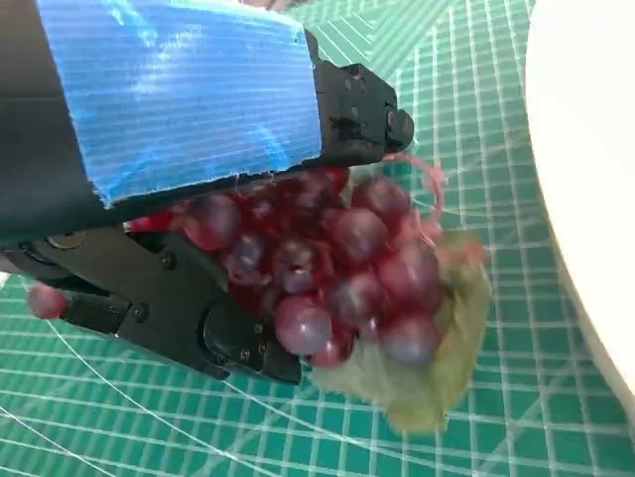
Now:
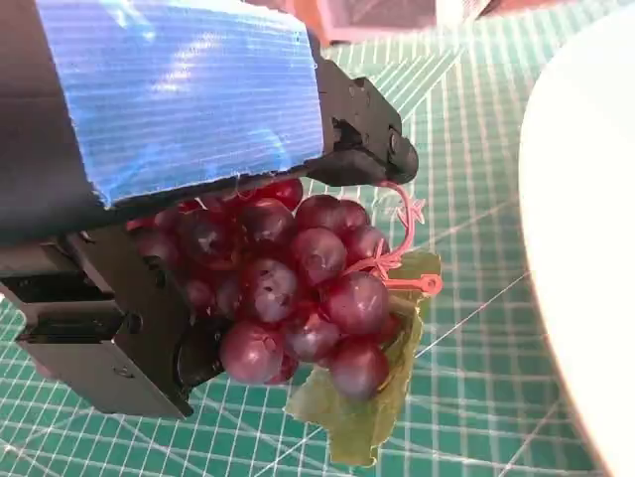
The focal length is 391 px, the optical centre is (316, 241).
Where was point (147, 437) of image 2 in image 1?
[141, 404]
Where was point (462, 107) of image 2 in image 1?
[470, 40]
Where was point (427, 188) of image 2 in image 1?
[431, 129]
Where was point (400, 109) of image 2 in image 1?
[402, 50]
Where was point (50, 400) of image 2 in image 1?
[51, 372]
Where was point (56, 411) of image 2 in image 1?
[56, 382]
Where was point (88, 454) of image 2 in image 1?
[85, 422]
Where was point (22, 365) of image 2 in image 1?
[26, 339]
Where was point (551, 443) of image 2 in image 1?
[573, 395]
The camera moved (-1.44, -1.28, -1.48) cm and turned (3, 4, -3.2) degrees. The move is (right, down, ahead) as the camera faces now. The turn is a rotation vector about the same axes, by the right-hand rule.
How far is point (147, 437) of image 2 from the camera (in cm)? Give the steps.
Same point in image 1: (141, 404)
Lens distortion: small
With the camera's turn undone = (141, 404) rotated by (-3, -4, 3.2) degrees = (92, 424)
Disparity in x = 92 - 147 = -55 px
Pixels from centre = 92 - 316 = -224 px
Depth = (focal length · move right - pixels from centre · move ahead) / disparity = (391 · (-1.44) - (-224) · (-1.48)) / (-55) = (-563.04 - 331.52) / (-55) = -894.56 / (-55) = 16.3 cm
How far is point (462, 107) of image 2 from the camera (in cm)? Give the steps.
Same point in image 1: (470, 40)
Lens distortion: small
With the camera's turn undone = (470, 40) rotated by (-3, -4, 3.2) degrees = (446, 77)
Disparity in y = 77 - 107 = -30 px
Pixels from centre = 77 - 241 = -164 px
Depth = (focal length · move down - pixels from centre · move ahead) / disparity = (391 · (-1.28) - (-164) · (-1.48)) / (-30) = (-500.48 - 242.72) / (-30) = -743.2 / (-30) = 24.8 cm
